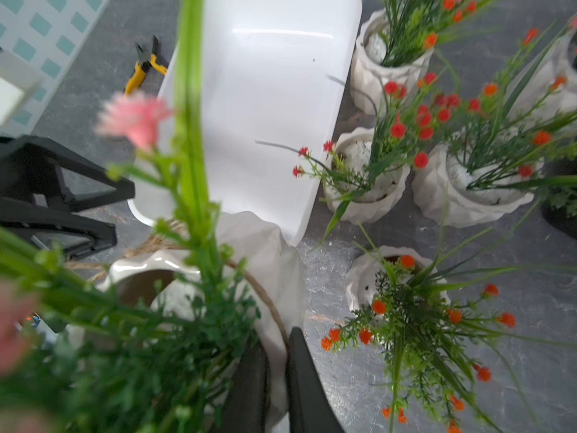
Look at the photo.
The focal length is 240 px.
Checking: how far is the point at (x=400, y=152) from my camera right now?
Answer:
Roughly 18.5 cm.
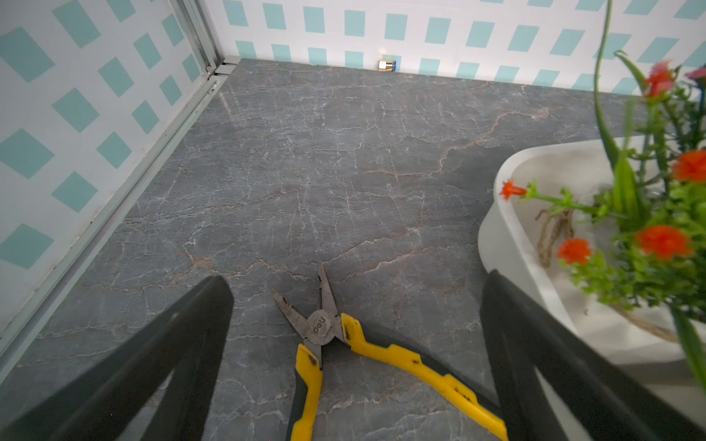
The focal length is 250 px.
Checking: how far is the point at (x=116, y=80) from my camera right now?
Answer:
Roughly 27.7 cm.
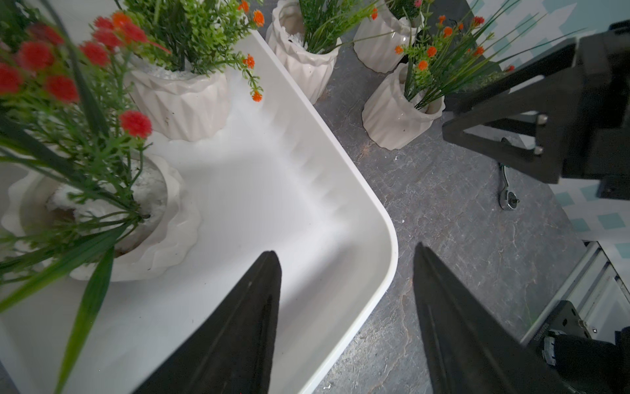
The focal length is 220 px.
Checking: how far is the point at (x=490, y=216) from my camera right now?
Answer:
Roughly 38.1 cm.
